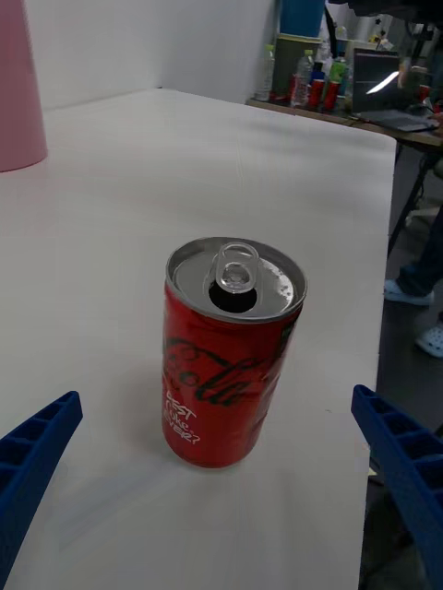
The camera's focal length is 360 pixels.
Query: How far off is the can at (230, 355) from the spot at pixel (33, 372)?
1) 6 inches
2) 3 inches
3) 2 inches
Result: 1) 6 inches
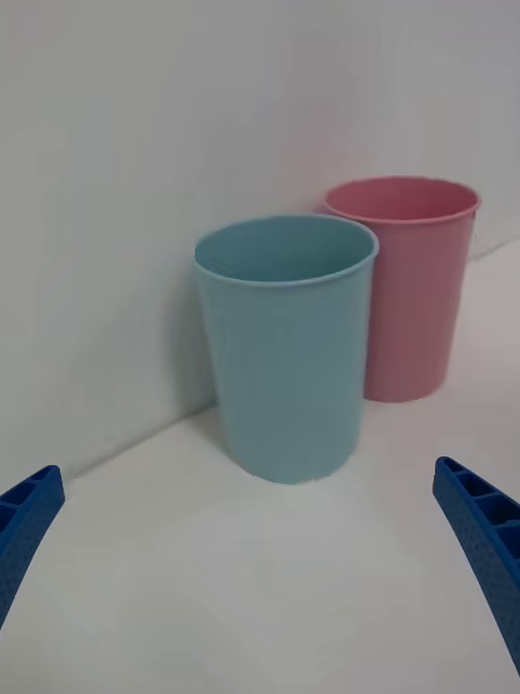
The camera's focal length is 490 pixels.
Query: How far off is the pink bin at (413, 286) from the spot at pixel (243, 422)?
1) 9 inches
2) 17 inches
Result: 1) 9 inches
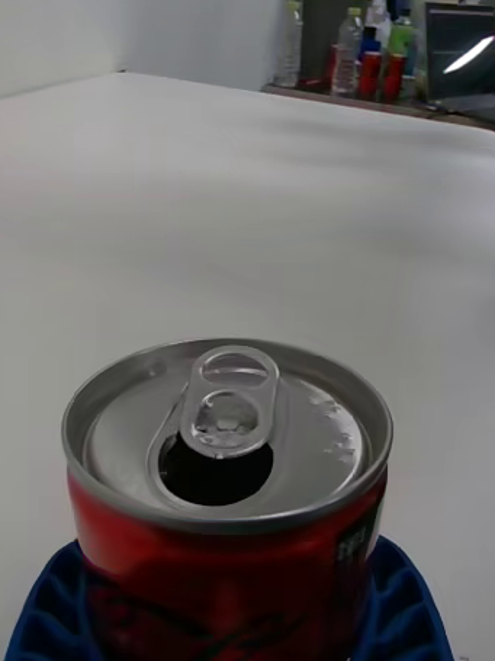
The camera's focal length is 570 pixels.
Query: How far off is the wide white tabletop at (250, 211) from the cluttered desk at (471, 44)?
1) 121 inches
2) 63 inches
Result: 2) 63 inches
